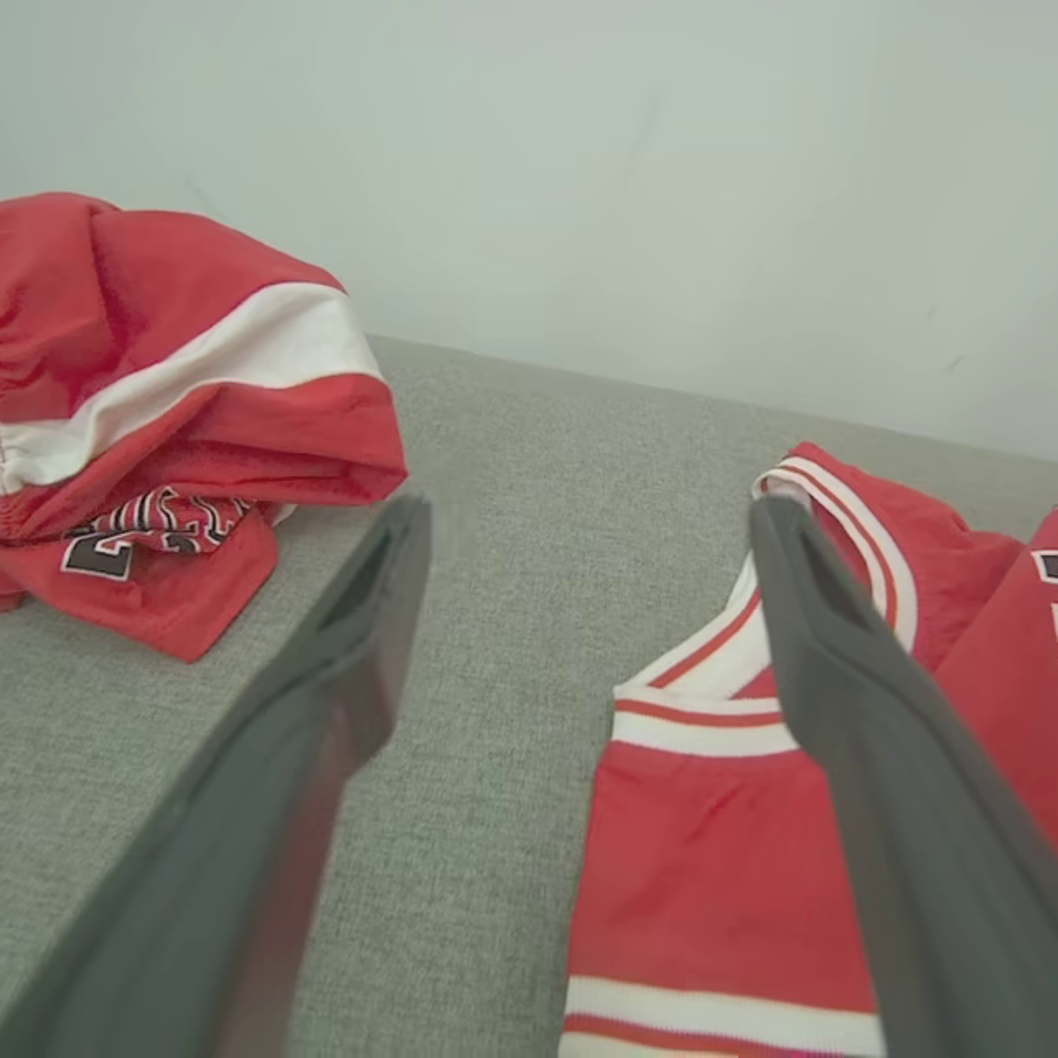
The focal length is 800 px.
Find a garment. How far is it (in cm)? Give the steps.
Pixel: (71, 376)
Endpoints: (43, 598), (123, 210)
Size in pixels = √((123 - 43)² + (598 - 210)²) = 396 px
Physical size ≈ 11.7 cm
Distance from the camera = focal length × physical size / size in pixels = 800 × 11.7 / 396 = 23.6 cm
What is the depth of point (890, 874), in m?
0.069
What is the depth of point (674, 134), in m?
0.545
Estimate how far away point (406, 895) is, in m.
0.187
